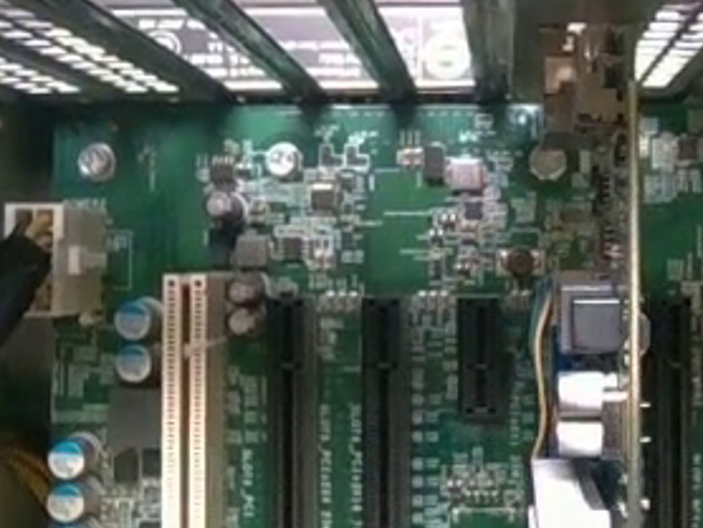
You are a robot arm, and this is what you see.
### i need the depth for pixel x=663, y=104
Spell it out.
Twenty-one centimetres

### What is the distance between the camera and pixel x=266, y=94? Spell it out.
Twenty-two centimetres

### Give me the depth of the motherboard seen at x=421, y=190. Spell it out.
Twenty-two centimetres

